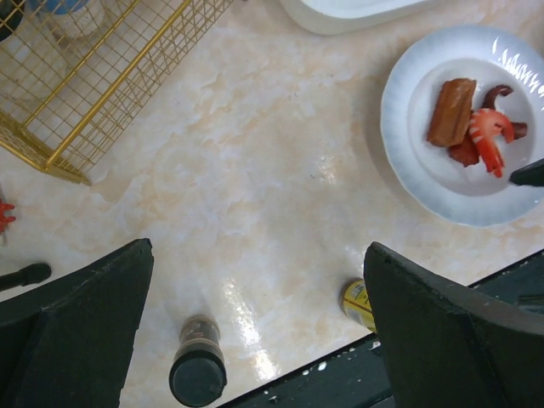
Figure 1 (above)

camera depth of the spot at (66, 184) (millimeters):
347
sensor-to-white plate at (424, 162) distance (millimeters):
399
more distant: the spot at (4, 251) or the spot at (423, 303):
spot at (4, 251)
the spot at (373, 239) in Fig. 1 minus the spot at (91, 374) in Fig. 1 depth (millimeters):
305
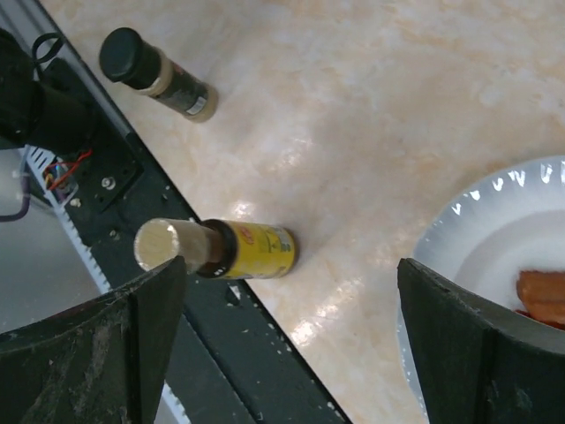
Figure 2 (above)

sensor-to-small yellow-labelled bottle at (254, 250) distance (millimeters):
249
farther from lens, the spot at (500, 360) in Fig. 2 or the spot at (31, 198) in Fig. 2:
spot at (31, 198) in Fig. 2
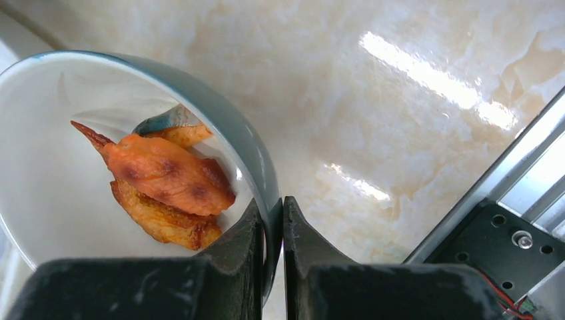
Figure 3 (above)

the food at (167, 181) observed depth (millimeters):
161
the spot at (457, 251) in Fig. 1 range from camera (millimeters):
416
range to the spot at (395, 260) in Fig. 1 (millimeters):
120
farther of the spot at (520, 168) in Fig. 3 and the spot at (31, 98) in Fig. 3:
spot at (520, 168) in Fig. 3
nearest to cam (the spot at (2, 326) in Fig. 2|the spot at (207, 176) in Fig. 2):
spot at (207, 176) in Fig. 2
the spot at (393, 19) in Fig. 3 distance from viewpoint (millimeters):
207
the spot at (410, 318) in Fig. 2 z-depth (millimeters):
131
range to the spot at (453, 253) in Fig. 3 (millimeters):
233
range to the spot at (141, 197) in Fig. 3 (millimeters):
185
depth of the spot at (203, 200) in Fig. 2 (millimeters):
367
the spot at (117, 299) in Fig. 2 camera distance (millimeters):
100
